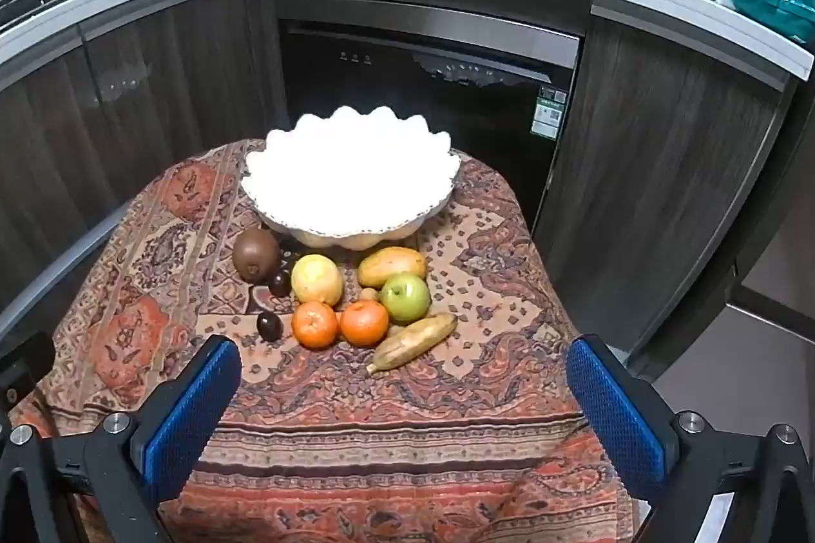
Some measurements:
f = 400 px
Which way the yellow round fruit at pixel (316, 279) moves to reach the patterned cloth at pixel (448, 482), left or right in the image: right.
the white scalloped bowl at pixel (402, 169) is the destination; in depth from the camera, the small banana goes farther
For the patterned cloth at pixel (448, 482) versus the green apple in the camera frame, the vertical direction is down.
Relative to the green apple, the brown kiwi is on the left in the image.
